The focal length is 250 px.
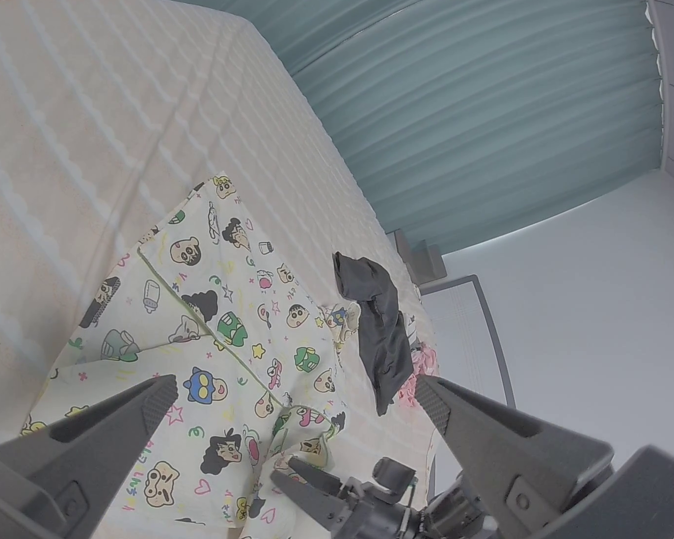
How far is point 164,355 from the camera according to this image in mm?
224

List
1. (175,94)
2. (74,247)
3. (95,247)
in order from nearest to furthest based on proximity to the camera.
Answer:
(74,247) < (95,247) < (175,94)

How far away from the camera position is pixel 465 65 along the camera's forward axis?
1.058m

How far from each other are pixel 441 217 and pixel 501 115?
80.7 centimetres

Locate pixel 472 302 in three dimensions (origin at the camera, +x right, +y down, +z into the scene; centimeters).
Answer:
(91.1, 22.6, 163.4)

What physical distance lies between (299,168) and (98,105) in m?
0.565

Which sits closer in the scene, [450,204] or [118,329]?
[118,329]

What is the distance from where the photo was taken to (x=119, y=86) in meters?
0.233

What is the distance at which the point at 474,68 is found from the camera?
1.061 metres

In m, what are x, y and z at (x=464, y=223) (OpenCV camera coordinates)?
(0.969, -0.335, 1.829)

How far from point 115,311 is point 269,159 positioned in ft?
1.623

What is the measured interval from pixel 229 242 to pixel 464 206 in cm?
178.5

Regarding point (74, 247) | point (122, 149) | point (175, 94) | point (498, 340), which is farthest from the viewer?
point (498, 340)

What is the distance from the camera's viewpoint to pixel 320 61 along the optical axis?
1.086 meters

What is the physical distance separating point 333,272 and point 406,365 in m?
0.349

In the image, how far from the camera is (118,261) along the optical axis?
210mm

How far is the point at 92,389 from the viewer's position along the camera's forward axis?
5.62 inches

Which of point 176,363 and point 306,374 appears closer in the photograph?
point 176,363

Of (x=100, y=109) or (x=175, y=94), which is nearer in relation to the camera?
(x=100, y=109)

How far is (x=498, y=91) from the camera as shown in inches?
44.61

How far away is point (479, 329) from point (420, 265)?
2.227ft

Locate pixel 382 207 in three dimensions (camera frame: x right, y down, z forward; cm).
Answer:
(32.5, -43.4, 177.6)

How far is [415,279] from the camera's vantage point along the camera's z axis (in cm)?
187.7
